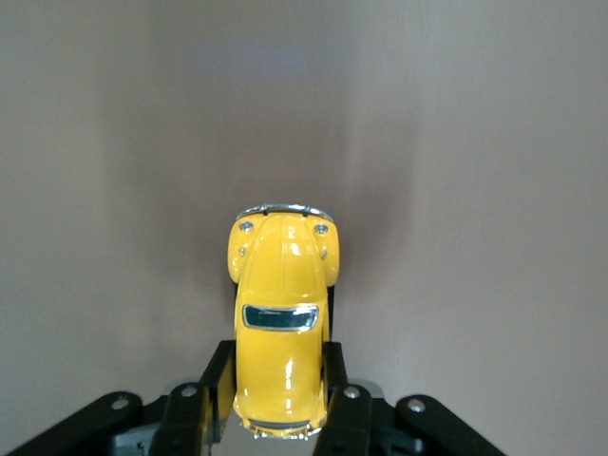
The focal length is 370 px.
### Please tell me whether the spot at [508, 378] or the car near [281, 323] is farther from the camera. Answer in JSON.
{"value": "spot at [508, 378]"}

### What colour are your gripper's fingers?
My gripper's fingers are black.

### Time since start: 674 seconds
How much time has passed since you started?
674 seconds have passed since I started.

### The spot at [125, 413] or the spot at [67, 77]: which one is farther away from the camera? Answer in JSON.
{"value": "spot at [67, 77]"}

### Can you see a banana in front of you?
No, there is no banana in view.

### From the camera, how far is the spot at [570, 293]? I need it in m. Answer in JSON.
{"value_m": 0.165}

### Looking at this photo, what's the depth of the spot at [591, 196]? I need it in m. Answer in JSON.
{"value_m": 0.157}

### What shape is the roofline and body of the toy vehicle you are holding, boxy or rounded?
It has a rounded, curvy body.

